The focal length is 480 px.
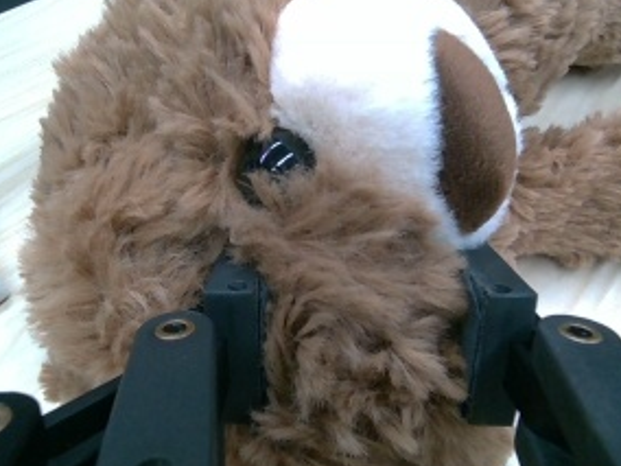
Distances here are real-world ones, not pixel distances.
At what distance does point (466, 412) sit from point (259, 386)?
0.035 m

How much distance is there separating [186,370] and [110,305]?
0.035 meters

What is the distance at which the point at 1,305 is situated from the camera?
0.576ft

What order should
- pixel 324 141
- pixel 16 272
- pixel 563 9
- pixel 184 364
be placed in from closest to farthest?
pixel 184 364, pixel 324 141, pixel 563 9, pixel 16 272

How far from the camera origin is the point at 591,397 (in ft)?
0.182

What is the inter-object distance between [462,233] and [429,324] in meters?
0.018

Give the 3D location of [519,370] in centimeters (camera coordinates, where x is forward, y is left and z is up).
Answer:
(7.3, -3.2, -2.1)

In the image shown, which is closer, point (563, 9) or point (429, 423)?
point (429, 423)

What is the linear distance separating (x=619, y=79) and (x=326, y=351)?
254mm

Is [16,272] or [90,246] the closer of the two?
[90,246]

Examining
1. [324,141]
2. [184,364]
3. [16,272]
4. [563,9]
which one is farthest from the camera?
[16,272]

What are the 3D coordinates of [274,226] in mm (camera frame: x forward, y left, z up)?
(83, 6, 1)

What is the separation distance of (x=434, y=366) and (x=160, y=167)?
6.1 centimetres

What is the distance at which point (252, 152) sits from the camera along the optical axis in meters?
0.087

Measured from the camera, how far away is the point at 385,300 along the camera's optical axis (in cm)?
7.9

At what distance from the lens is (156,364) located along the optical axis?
0.204 ft

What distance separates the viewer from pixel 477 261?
8.5 centimetres

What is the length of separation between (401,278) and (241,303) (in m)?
0.027

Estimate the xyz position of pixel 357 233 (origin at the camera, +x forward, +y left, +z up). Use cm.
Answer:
(8.1, -0.8, 0.0)

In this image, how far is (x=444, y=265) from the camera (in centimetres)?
8.2

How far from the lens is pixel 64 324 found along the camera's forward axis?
0.093 m

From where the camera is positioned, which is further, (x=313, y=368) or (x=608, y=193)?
(x=608, y=193)

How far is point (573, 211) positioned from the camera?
0.152m
